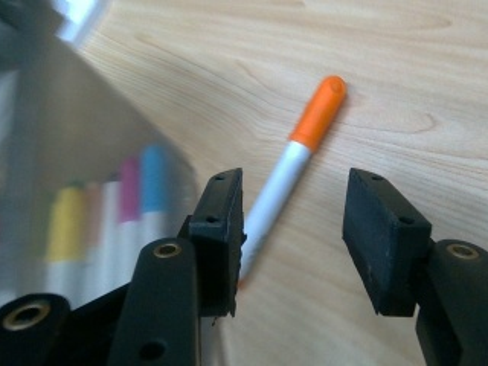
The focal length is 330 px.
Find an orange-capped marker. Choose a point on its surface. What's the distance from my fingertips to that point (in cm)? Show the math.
Where the fingertips would meet: pixel (288, 202), depth ≈ 11.2 cm
Orange-capped marker: pixel (290, 162), depth ≈ 18.3 cm
Ahead = object depth − fingertip depth = 18.3 − 11.2 = 7.1 cm
Right of the fingertips ≈ 0.7 cm
Down from the fingertips ≈ -1.8 cm
Total distance = √(ahead² + right² + down²) = √(7.1² + 0.7² + (-1.8)²) = 7.4 cm
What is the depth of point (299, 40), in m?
0.226
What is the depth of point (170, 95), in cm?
25.5
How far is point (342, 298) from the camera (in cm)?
16.4
